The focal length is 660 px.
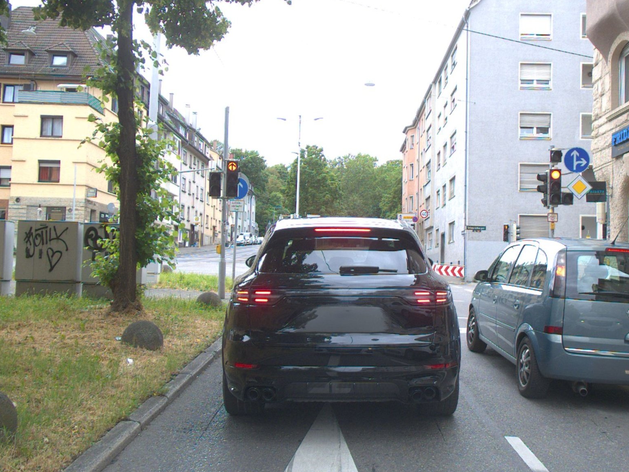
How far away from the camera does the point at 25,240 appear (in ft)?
41.4

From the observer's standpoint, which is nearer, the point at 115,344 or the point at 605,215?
the point at 115,344

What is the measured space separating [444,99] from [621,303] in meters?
41.7

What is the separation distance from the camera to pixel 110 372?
6569 mm

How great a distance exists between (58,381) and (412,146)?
6078 centimetres

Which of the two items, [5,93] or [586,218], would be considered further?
[5,93]

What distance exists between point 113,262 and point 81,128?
40.2 meters

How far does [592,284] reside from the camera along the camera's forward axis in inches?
249

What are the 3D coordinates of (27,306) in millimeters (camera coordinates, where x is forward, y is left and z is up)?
(10233, 4344, -1013)

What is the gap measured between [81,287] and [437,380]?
374 inches

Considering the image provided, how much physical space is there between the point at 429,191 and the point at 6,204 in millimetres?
32007

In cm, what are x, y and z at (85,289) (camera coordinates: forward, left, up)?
(1255, 425, -95)

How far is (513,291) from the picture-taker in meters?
7.38

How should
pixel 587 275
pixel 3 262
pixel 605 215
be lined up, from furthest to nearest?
1. pixel 605 215
2. pixel 3 262
3. pixel 587 275

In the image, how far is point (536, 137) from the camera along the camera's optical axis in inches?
1415

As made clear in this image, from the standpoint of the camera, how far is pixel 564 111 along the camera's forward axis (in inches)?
1407

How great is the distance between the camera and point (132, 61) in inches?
384

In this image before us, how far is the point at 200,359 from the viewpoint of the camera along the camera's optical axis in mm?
7789

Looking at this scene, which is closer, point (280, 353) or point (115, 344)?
point (280, 353)

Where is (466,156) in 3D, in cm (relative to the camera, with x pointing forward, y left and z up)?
(3658, -853, 423)

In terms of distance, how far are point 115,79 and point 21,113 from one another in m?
42.0

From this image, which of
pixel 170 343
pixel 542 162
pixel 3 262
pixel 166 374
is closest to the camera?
pixel 166 374

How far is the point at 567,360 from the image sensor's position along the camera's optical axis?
6050 millimetres
